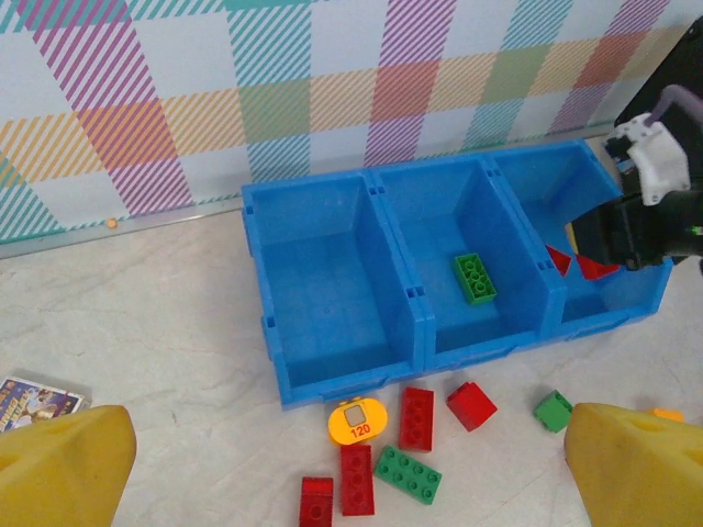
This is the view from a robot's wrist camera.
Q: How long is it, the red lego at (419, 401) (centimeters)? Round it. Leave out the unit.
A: 6
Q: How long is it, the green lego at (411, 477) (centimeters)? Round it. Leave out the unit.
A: 6
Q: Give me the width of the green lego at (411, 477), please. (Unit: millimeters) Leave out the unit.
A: 31
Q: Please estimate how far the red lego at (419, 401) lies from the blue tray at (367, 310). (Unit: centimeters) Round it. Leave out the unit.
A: 13
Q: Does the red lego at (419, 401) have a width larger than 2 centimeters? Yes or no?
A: yes
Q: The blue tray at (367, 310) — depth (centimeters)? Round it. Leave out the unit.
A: 55
